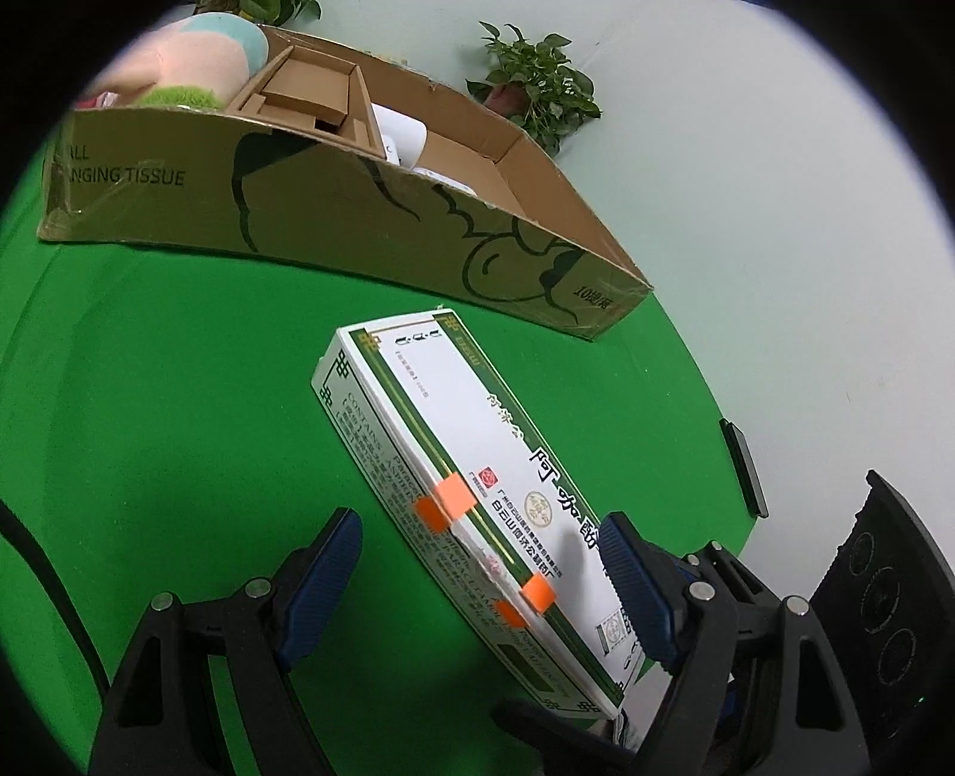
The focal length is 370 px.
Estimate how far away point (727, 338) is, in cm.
61.8
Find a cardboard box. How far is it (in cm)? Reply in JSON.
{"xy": [425, 416], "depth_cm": 12.3}
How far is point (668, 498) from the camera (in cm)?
29.8
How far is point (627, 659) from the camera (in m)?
0.116
